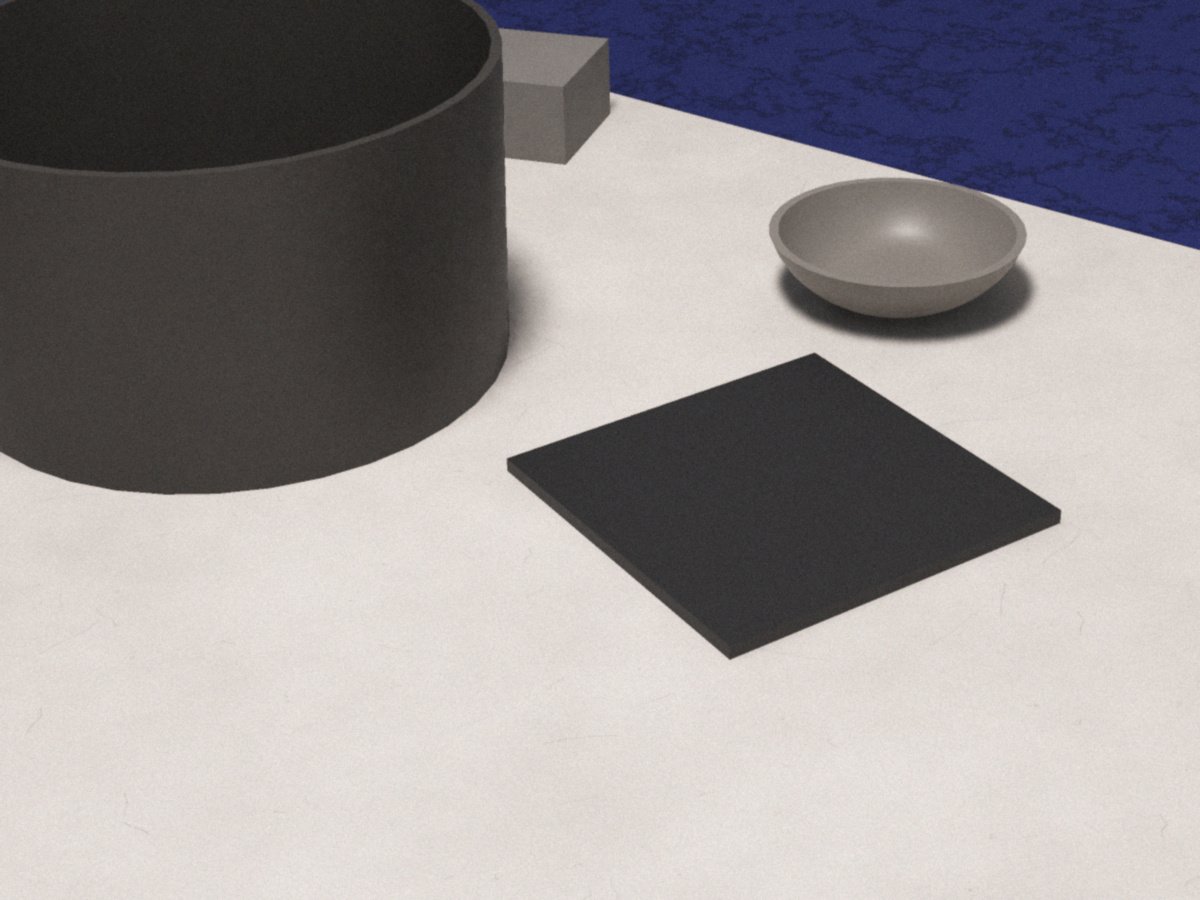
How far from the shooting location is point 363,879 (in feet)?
1.503

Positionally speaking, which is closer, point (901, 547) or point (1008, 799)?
point (1008, 799)

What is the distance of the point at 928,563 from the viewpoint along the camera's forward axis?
54.7 cm

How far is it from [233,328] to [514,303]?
0.453 feet

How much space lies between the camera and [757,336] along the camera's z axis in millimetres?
662

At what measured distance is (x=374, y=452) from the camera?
0.603m

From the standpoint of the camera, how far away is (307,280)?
56.5 cm

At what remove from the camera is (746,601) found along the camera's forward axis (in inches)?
21.04

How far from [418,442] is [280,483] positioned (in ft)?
0.138

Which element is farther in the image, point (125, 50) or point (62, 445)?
point (125, 50)

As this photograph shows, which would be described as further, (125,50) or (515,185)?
(515,185)

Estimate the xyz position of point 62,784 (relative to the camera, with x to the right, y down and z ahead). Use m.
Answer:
(-0.121, 0.075, 0.488)

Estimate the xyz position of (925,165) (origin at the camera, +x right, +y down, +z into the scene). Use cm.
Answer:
(43.0, -37.6, 287.0)

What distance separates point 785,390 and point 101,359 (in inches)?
7.55

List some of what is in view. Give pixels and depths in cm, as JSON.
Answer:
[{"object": "tile", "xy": [779, 500], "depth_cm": 57.4}]

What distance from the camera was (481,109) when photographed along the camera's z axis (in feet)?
1.946

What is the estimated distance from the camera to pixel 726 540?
0.558 m

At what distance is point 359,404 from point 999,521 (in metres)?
0.174
